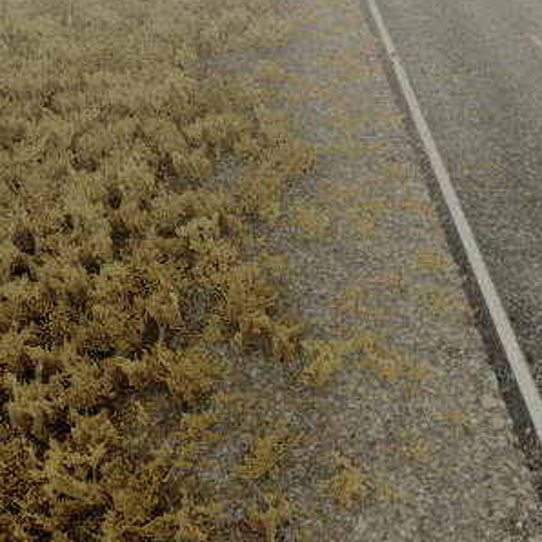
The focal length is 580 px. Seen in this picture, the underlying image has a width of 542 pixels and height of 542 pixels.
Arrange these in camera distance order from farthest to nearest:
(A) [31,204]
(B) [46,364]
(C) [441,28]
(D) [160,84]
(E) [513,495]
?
(C) [441,28] → (D) [160,84] → (A) [31,204] → (B) [46,364] → (E) [513,495]

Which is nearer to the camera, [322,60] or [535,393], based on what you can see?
[535,393]

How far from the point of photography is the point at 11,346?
587cm

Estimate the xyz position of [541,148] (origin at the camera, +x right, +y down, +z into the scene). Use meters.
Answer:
(4.51, -2.04, 9.20)

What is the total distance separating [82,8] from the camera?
39.9ft

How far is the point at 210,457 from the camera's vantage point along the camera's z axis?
5199mm

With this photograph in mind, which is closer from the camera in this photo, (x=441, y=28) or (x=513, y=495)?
(x=513, y=495)

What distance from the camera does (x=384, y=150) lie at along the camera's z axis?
367 inches

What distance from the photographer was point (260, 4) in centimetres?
1260

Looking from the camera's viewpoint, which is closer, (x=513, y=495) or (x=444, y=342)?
(x=513, y=495)

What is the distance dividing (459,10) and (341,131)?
690 cm

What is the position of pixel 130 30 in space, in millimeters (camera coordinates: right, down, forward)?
(-2511, -4492, 11979)

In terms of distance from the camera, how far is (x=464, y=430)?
212 inches

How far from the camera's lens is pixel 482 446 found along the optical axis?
5246 mm

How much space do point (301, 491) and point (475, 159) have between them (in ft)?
20.3

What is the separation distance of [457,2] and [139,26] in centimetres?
776

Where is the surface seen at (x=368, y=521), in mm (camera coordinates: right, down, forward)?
(831, 2119, 4718)

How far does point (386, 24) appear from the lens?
13.1 metres

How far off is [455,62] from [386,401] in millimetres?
8597

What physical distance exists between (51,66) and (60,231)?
13.4 ft

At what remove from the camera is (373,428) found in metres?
5.41

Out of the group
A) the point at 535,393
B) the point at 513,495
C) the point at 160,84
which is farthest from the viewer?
the point at 160,84

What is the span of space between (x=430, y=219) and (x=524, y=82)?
5.21m
